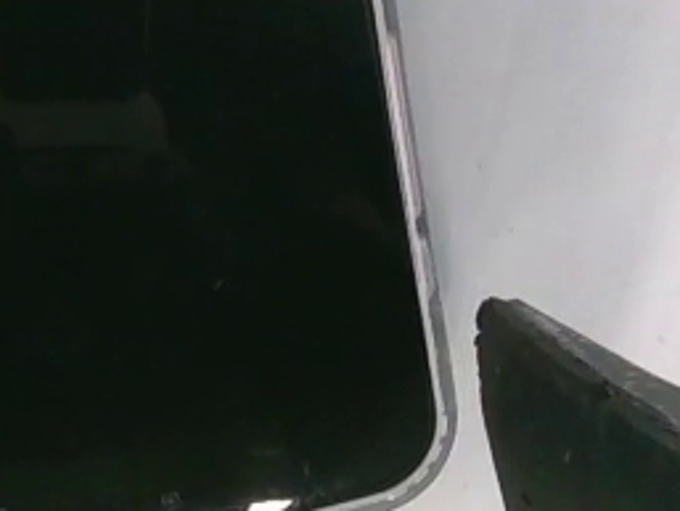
Need depth of the point at (80, 168) from the camera. Use inches. No need to be exact.
Answer: about 6 in
What's the 3D distance the point at (334, 493) to the point at (247, 340) (inches)? No need to be exact.
Answer: about 1 in
does the point at (382, 271) exceed 11 in in distance from the camera
Reply YES or NO.
Answer: NO
Say the depth of the point at (247, 340). Use inches. No need to be exact.
Answer: about 6 in
the depth at the point at (284, 9) (inches)? No need to be exact.
Answer: about 6 in
Let me know the depth of the point at (472, 146). Use inches. No need to be exact.
Answer: about 7 in
Camera distance of the point at (334, 493) (inches)? No need to be exact.
Answer: about 7 in
Compute the depth of the point at (676, 199) in camera coordinates. Use inches. No need to be exact.
Answer: about 7 in
